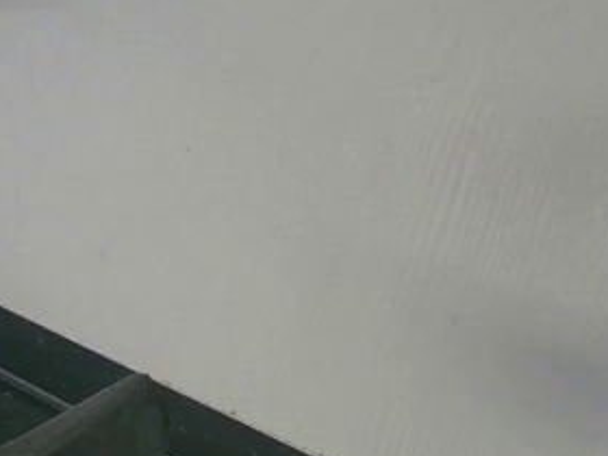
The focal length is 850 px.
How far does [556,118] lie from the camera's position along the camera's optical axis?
0.928 ft

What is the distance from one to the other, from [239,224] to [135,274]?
60mm

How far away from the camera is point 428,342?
11.97 inches

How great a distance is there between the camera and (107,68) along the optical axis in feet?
1.299

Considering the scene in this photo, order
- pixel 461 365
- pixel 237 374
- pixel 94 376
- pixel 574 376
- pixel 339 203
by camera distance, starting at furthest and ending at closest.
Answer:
pixel 94 376, pixel 237 374, pixel 339 203, pixel 461 365, pixel 574 376

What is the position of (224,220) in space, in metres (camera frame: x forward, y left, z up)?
(0.357, 0.032, 0.003)

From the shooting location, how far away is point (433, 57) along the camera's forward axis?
1.015ft

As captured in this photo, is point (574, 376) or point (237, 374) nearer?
point (574, 376)

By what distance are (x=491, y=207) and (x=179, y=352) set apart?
151 millimetres

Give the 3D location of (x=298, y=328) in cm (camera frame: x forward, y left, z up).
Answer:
(33.5, 0.2, -4.0)

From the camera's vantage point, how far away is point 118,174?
39.0cm

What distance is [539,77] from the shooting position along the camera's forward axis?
0.287 meters

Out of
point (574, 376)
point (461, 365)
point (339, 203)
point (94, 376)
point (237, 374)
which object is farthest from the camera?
point (94, 376)

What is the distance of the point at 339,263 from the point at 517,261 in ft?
0.234

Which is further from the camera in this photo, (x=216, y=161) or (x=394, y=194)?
(x=216, y=161)

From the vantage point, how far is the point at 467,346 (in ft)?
0.971

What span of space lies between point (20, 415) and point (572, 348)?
0.874 ft

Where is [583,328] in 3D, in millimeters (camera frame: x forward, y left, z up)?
(274, -93, -34)

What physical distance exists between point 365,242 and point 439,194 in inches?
1.36

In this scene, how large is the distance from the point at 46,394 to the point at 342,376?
0.162m

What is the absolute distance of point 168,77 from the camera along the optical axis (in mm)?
377

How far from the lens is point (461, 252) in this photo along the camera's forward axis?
0.981ft
